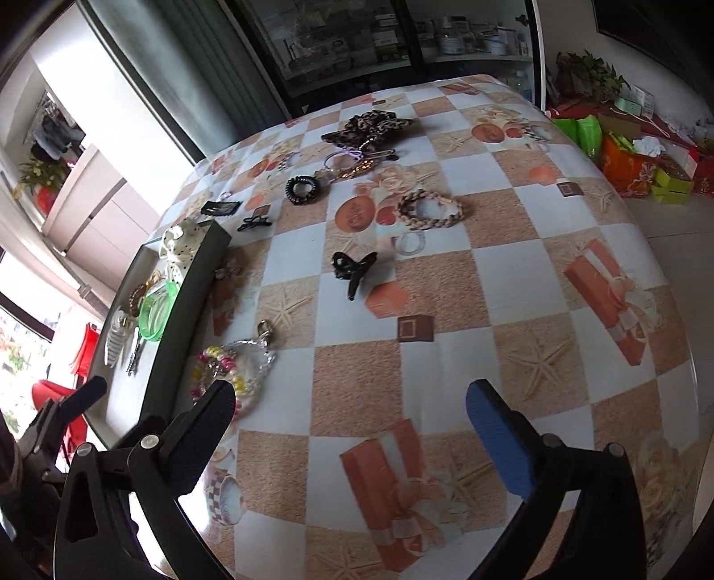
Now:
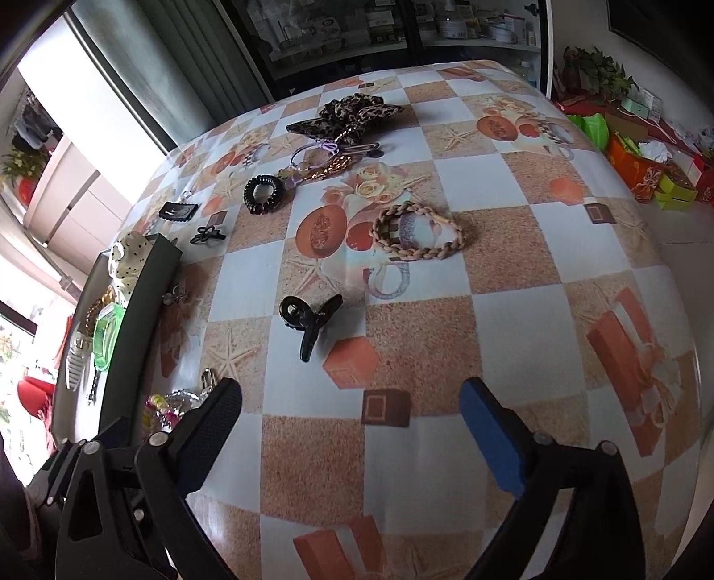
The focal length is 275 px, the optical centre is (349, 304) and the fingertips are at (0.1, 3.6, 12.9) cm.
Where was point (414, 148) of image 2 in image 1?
[423, 152]
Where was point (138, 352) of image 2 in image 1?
[190, 320]
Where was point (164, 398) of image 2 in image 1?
[220, 347]
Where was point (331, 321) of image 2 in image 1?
[369, 273]
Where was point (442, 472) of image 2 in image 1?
[464, 374]
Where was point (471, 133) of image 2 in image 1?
[468, 138]
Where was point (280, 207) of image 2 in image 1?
[319, 199]
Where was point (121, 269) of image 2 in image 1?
[178, 247]
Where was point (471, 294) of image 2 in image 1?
[471, 248]
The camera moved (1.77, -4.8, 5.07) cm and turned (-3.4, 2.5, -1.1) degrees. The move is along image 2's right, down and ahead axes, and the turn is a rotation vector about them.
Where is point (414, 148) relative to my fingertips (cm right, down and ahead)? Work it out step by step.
In image 1: (423, 152)
Lens distortion: too large to triangulate
Estimated depth ≈ 21.9 cm
Right of the camera ≈ 6.0 cm
Down from the camera ≈ -14.4 cm
From the fingertips = (right, down, depth) − fingertips = (6.0, -14.4, 21.9) − (0.1, 3.6, 12.9) = (5.9, -18.0, 9.0) cm
Between the fingers? no
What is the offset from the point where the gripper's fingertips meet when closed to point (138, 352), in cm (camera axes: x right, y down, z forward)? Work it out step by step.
In image 1: (190, 320)
Lens distortion: too large to triangulate
Estimated depth ≈ 19.1 cm
Right of the camera ≈ -19.1 cm
Down from the camera ≈ 4.3 cm
From the fingertips = (right, down, depth) − fingertips = (-19.1, 4.3, 19.1) − (0.1, 3.6, 12.9) = (-19.2, 0.7, 6.2) cm
Between the fingers? no
